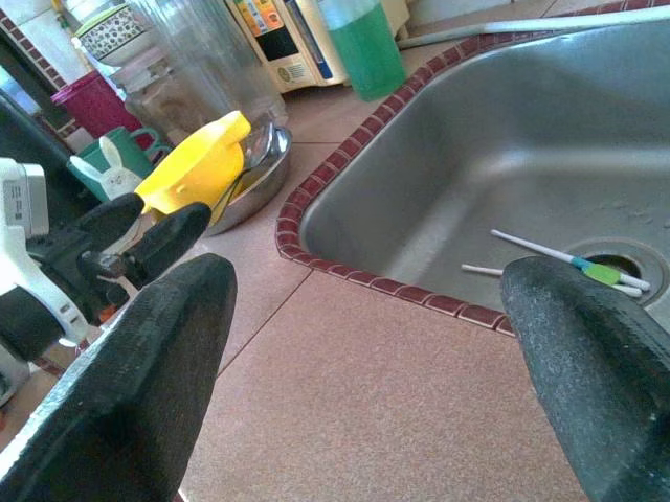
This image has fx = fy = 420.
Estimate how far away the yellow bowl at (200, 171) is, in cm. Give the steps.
Physical span ≈ 11.4 cm
Endpoints: (160, 212), (248, 124)
Span in the image = √((248 − 160)² + (212 − 124)²) = 124 px
Depth = focal length × physical span ÷ span in the image = 420 × 11.4 ÷ 124 = 38.6 cm
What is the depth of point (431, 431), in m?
0.160
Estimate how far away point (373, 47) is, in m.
0.404
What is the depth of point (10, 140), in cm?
49.4
